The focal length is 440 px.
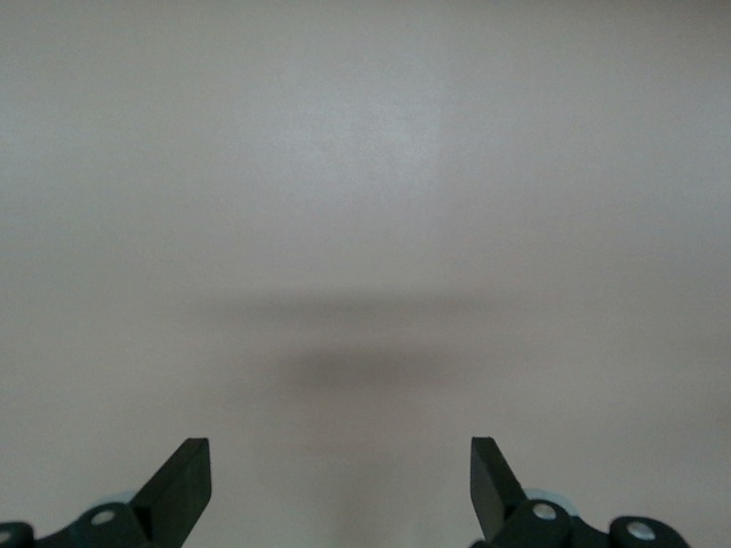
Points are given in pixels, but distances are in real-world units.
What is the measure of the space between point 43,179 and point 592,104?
0.69m

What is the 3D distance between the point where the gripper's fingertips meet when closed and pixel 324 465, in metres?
0.50

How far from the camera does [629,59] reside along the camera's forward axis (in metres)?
0.53

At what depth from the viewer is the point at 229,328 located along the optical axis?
0.58m

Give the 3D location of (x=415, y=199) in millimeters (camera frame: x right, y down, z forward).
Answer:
(58, -101, 558)

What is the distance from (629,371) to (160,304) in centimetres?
63.4

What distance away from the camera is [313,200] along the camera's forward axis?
22.02 inches

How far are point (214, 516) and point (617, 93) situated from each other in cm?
78.0

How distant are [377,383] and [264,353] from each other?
0.513ft

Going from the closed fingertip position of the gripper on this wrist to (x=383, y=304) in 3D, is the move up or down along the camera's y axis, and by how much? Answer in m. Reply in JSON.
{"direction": "up", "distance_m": 0.029}

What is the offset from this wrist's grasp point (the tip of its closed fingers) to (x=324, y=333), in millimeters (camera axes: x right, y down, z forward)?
(-48, 10, 421)

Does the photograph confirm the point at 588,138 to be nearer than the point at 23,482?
Yes

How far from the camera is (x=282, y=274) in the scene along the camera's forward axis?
0.57 metres

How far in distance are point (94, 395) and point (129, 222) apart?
246 mm

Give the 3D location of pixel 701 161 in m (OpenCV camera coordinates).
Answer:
(0.417, -0.147, 0.549)

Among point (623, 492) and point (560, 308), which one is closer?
point (560, 308)

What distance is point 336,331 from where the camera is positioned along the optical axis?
23.04 inches

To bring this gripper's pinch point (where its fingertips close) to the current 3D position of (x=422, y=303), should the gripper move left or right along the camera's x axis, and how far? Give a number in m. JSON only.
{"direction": "right", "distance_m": 0.079}

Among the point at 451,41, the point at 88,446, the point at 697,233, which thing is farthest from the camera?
the point at 88,446

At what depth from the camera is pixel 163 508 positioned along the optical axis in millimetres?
118

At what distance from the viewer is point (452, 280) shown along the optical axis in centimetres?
57.4

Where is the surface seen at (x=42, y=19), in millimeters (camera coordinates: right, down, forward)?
(-389, -309, 526)

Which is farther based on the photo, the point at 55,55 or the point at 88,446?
the point at 88,446

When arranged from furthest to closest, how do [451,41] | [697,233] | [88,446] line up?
1. [88,446]
2. [697,233]
3. [451,41]

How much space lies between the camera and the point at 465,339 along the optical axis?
58.7 centimetres

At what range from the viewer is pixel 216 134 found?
0.55 metres

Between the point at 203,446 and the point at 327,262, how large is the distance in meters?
0.43
